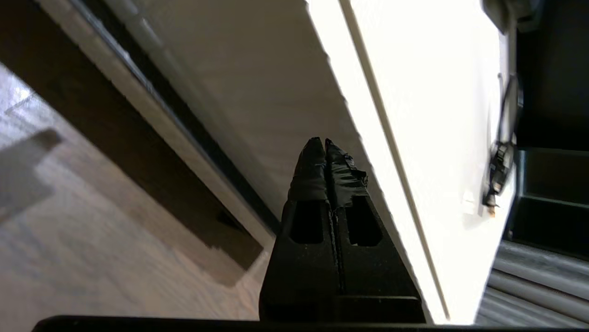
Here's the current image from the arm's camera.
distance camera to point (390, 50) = 152 mm.
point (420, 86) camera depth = 185 mm.
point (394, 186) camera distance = 187 mm.
